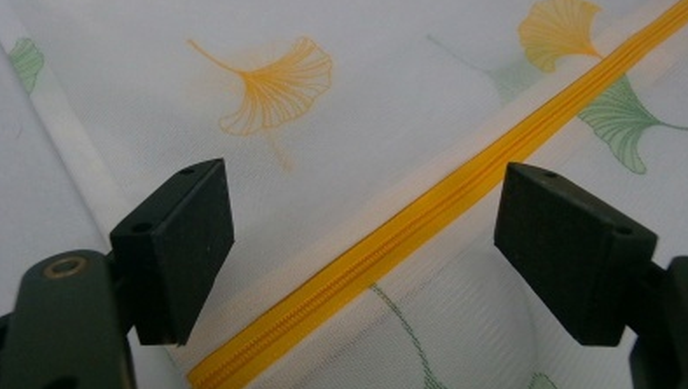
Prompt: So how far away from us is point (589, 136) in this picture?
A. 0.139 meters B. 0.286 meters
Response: A

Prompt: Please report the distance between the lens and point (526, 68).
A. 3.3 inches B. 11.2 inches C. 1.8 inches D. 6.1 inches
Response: D

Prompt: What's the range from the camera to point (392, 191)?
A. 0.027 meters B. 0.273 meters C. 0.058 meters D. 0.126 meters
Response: D

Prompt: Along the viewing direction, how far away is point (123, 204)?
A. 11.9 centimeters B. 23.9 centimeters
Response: A

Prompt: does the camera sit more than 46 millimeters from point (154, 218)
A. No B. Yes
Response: B

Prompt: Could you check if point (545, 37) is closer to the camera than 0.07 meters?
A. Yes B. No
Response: B

